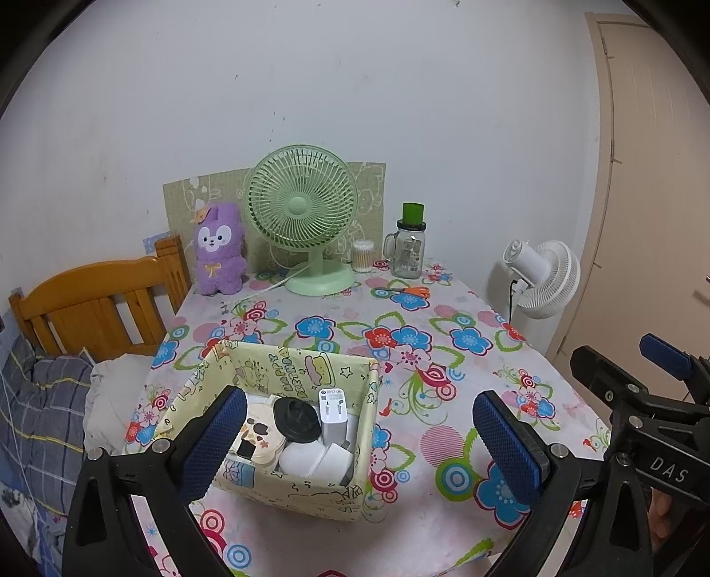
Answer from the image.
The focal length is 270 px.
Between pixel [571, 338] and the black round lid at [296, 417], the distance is 57in.
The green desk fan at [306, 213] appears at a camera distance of 18in.
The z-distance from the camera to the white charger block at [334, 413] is 11in.
